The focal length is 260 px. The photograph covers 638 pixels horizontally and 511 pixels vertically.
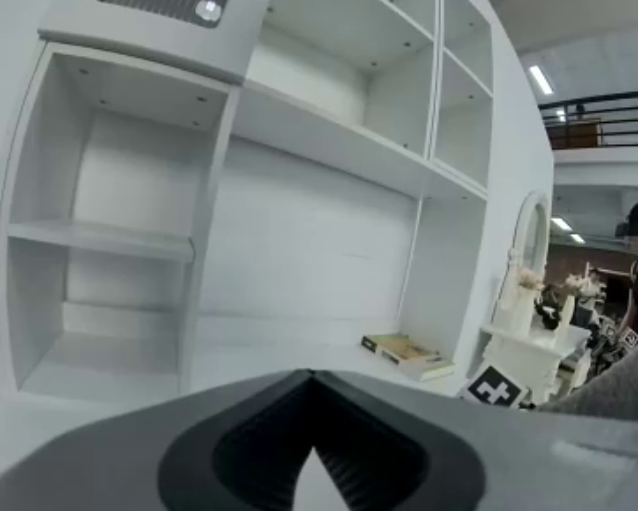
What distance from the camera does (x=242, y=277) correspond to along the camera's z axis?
2.076 ft

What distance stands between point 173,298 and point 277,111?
0.453 metres

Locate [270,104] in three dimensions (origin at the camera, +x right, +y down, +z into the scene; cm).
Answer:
(-7.5, -23.6, 37.6)

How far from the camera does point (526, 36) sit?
2962 mm

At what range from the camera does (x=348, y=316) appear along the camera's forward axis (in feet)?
2.671

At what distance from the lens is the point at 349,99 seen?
2.243 feet

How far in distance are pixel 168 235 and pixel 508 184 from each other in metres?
1.561

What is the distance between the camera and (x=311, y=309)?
74.4cm

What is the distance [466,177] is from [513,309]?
3.428 feet

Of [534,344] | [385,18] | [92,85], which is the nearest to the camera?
[92,85]

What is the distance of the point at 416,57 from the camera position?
545 millimetres

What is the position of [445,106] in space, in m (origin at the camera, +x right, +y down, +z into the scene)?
(0.427, -0.495, 0.772)

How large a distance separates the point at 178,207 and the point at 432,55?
0.678m

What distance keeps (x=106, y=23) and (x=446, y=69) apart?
750 mm

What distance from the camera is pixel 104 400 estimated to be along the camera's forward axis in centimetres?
31.0

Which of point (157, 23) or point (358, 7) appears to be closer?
point (157, 23)

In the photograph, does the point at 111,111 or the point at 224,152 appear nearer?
the point at 224,152

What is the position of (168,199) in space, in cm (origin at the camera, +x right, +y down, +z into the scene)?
(-32.1, -11.6, 51.1)

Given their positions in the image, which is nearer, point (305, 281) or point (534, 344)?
point (305, 281)

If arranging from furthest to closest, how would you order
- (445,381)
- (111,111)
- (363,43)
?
(445,381) > (363,43) > (111,111)

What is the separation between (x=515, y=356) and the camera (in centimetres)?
113.7

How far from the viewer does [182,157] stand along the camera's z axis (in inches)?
20.03

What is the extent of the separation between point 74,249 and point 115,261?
0.092 m
